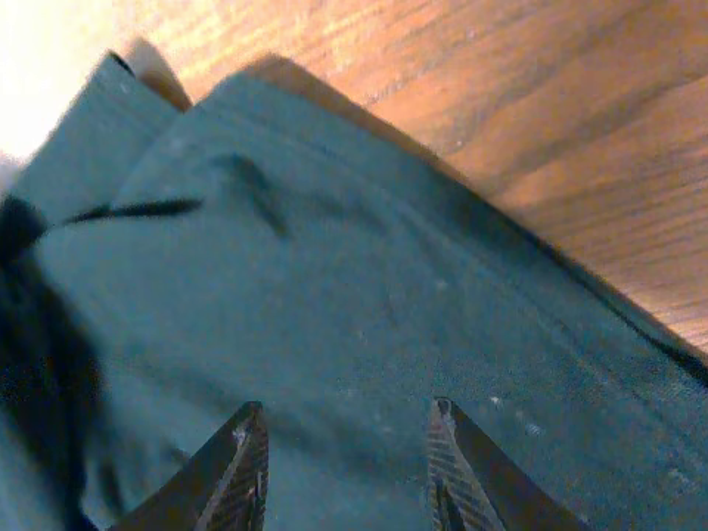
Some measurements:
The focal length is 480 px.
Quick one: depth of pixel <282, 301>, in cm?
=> Roughly 19.9 centimeters
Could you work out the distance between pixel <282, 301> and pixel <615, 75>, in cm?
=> Roughly 14.2 centimeters
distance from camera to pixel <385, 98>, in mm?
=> Roughly 178 millimeters
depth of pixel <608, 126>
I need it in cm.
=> Roughly 14.8 centimeters
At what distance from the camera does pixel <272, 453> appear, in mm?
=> Roughly 202 millimeters
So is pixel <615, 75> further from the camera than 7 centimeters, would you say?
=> Yes
